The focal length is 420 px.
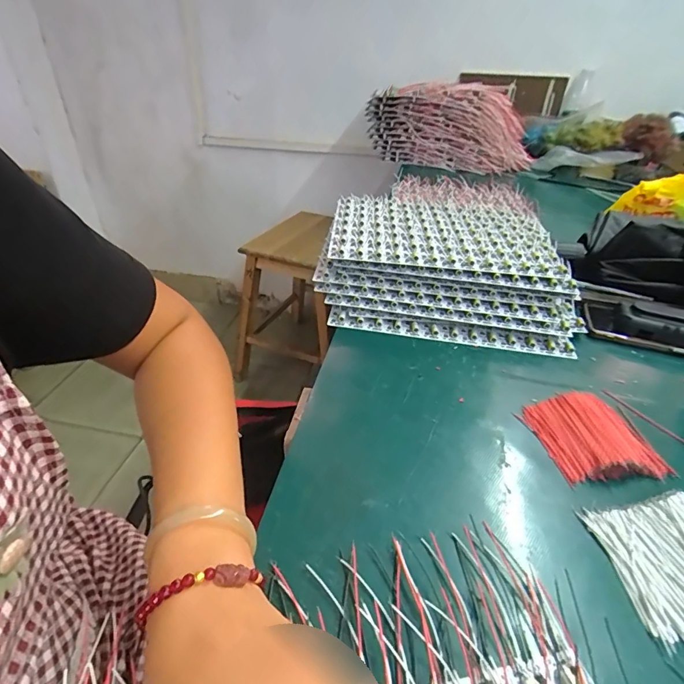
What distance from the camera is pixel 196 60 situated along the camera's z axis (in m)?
1.372

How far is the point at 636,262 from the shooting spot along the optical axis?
22.97 inches

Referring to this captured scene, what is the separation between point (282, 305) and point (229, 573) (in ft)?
5.123

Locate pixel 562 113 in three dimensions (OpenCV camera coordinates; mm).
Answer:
(611, -632, 1174)

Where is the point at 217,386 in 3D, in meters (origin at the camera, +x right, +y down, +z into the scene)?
(-0.097, 0.034, 0.330)

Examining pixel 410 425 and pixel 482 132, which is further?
pixel 482 132

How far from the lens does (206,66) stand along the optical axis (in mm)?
1376

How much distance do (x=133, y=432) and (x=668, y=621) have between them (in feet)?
4.150

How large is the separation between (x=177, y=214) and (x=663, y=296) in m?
1.641

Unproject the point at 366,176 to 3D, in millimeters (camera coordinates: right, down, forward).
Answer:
(73, -490, 1255)

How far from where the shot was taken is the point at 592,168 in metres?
1.026

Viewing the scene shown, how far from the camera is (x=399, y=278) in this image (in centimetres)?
51.7

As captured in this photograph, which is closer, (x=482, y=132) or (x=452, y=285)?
(x=452, y=285)

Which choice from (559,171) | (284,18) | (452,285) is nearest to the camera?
(452,285)

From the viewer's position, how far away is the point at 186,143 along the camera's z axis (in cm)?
155.2

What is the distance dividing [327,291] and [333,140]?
3.158ft

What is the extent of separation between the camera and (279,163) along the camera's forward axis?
150.1cm

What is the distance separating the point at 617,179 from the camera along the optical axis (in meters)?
1.036

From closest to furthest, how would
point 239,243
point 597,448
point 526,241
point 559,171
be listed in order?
point 597,448 < point 526,241 < point 559,171 < point 239,243

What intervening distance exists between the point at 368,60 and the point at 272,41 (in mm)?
378

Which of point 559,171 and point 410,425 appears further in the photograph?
point 559,171

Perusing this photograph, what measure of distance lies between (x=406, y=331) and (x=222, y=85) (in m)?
1.305

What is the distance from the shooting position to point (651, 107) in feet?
3.949
